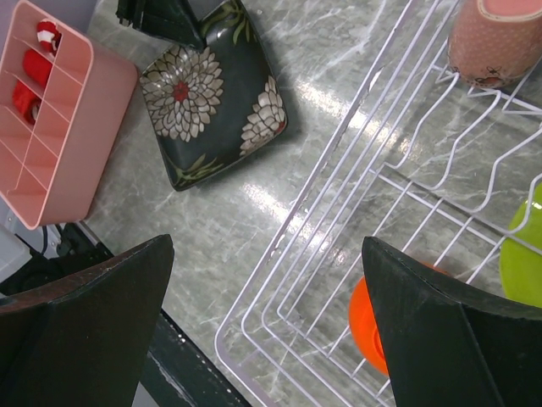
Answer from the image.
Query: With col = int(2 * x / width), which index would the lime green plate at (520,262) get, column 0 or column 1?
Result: column 1
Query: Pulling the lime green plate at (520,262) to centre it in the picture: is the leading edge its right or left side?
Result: left
